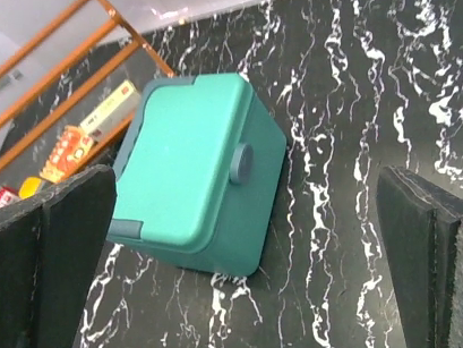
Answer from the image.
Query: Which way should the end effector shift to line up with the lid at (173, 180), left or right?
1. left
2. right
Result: 1
